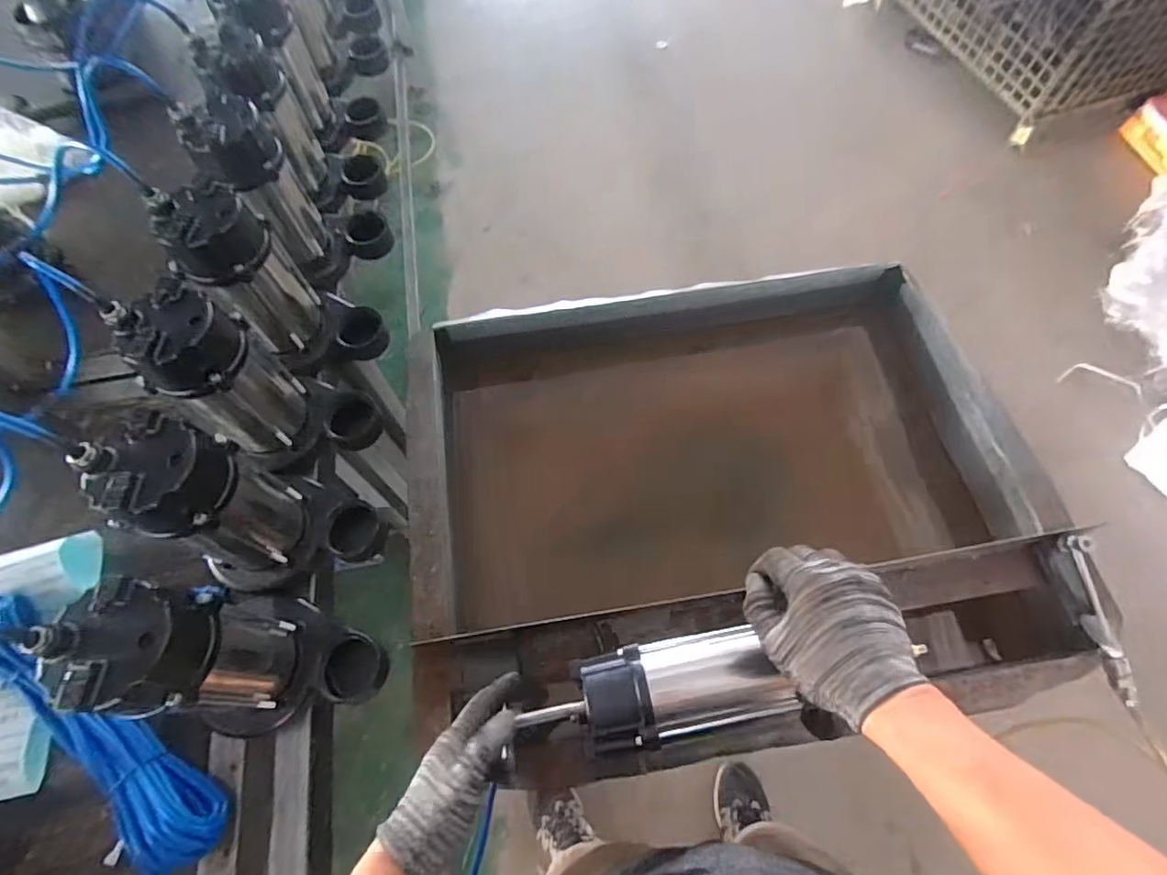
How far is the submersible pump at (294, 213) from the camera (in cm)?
75.3
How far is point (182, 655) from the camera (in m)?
0.444
